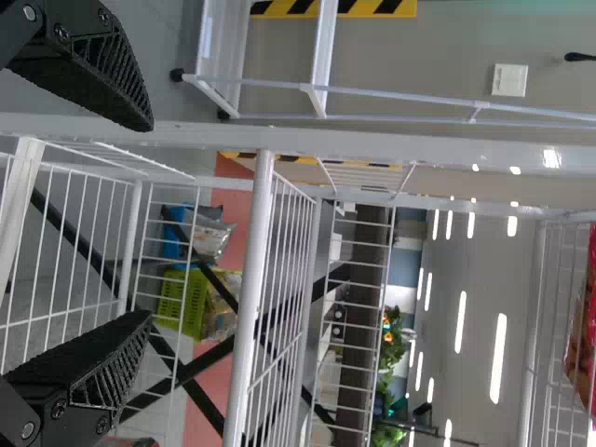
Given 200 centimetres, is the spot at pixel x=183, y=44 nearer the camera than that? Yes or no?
yes
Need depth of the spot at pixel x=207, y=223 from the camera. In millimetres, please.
About 1322 millimetres.
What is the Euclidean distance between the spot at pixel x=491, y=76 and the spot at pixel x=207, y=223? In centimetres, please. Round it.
About 121 centimetres.
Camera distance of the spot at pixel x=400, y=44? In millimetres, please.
Around 1480 millimetres.
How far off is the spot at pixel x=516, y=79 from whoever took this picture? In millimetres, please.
Approximately 1359 millimetres.
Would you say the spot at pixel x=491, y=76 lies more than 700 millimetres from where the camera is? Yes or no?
yes
